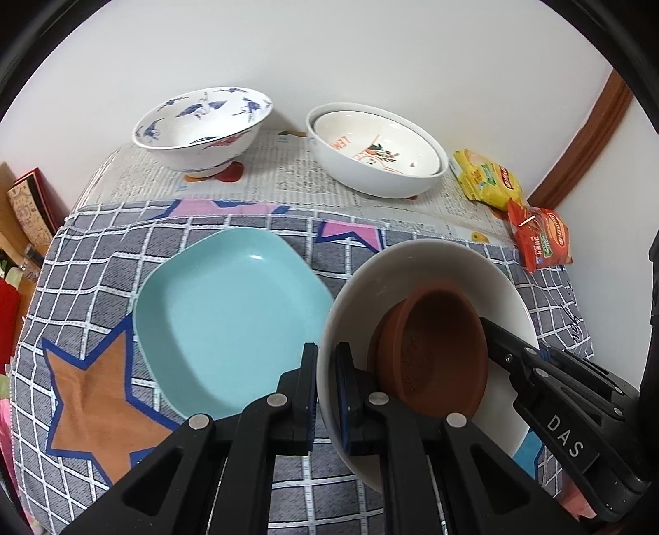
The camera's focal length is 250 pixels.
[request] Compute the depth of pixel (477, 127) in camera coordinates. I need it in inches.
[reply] 14.0 in
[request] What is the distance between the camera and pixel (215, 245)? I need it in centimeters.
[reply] 20.3 cm
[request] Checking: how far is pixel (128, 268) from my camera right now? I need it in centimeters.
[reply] 19.5 cm
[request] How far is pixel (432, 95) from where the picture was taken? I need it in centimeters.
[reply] 31.0 cm
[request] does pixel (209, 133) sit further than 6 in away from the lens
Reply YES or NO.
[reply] YES
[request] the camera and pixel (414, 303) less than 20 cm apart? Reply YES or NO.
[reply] YES
